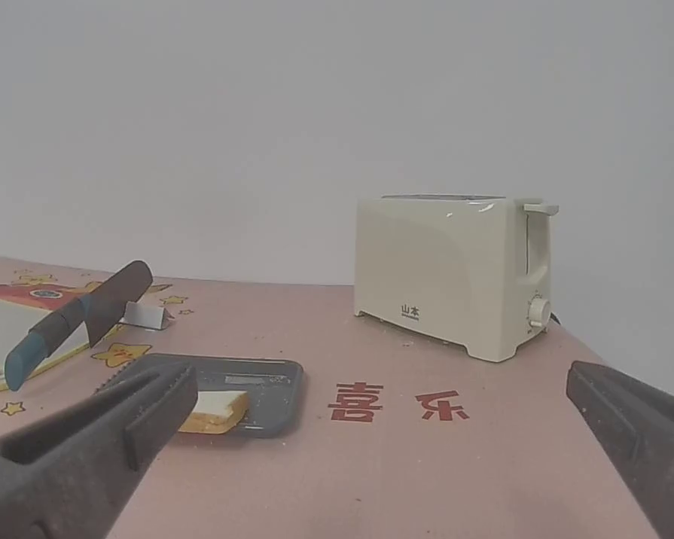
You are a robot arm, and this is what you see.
Along the viewing direction, how far away is the spot at pixel (315, 123)? A rough figure will do.

Looks like 638 mm.

Along the viewing direction, how far away is the spot at pixel (672, 129)? A rough figure will do.

Looks like 552 mm.

Along the viewing direction, how far away is the spot at pixel (411, 105)? A rough figure will do.

Looks like 613 mm.

Along the viewing direction, how far away is the spot at pixel (250, 301)? A rough figure will do.

Looks like 591 mm.

